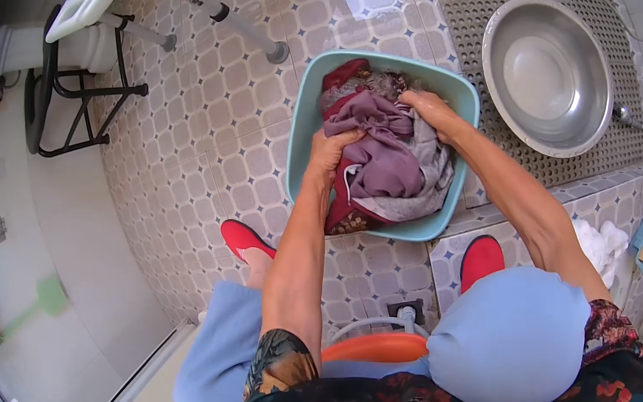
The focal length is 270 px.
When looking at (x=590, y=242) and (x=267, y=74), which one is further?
(x=267, y=74)

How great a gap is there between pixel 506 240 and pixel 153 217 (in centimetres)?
101.3

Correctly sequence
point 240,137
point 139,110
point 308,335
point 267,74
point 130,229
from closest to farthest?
point 308,335 < point 267,74 < point 240,137 < point 139,110 < point 130,229

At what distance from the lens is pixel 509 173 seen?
28.8 centimetres

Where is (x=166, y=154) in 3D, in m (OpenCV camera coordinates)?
(-0.479, -0.139, 0.713)

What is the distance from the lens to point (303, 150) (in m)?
0.500

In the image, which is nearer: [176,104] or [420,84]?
[420,84]

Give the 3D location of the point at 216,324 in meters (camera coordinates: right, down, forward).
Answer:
(-0.189, 0.210, 0.406)

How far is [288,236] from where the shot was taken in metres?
0.390

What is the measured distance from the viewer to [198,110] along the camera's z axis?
2.109 ft

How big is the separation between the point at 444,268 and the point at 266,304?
34.6 centimetres

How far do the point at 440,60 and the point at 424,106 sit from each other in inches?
7.13

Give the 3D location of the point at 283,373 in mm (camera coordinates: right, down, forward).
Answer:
(-44, 171, 228)

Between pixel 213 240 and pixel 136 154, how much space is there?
1.395ft

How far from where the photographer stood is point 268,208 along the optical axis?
0.674 metres

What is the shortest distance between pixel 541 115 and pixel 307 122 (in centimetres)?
47.9

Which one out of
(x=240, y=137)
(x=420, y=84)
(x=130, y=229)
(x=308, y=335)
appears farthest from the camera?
(x=130, y=229)

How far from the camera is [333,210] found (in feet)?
1.530

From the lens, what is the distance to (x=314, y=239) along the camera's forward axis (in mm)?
395

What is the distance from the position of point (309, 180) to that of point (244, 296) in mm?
252

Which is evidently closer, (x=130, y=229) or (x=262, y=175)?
(x=262, y=175)

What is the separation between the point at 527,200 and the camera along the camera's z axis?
0.264 m

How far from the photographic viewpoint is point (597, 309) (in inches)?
4.78
